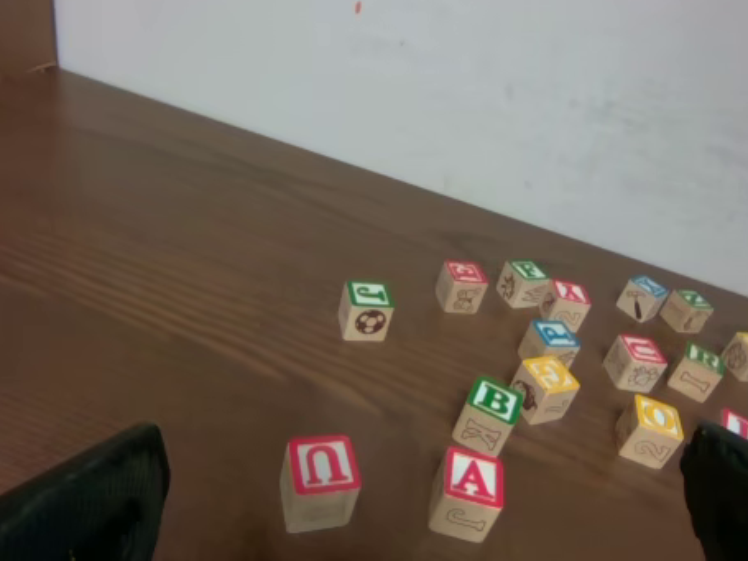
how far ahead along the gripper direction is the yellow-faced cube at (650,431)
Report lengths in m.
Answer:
0.183 m
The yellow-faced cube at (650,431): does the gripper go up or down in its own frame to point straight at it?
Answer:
Down
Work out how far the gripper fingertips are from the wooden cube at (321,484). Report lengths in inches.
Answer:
6.5 in
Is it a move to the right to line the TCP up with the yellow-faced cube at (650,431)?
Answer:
Yes
